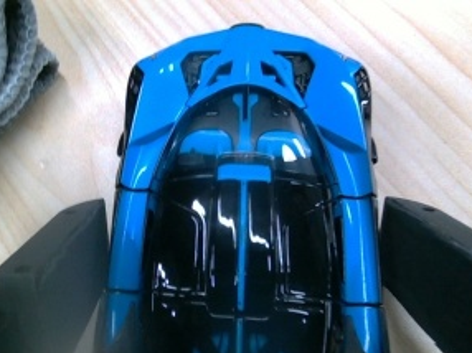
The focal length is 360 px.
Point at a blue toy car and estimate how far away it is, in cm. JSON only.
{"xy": [241, 314], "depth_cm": 6.3}
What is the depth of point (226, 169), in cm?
7.6
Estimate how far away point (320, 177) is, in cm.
8.4
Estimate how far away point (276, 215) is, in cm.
6.9
